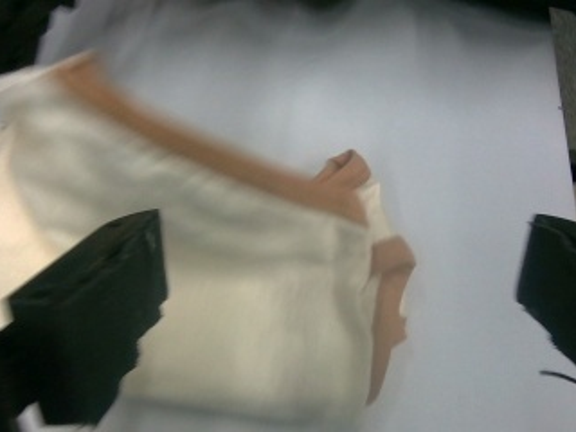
What's the distance to pixel x=476, y=287 from the camera position?
A: 181 millimeters
B: 355 millimeters
A
Checking: how far is pixel x=272, y=411 from my camera right now?
A: 99 millimeters
B: 295 millimeters
C: 171 millimeters
C
How far apart, point to point, are pixel x=272, y=411 and pixel x=186, y=74?
A: 185 millimeters
B: 379 millimeters
A
distance from pixel x=414, y=182 to pixel x=159, y=351?
A: 149 millimeters
B: 72 millimeters
A
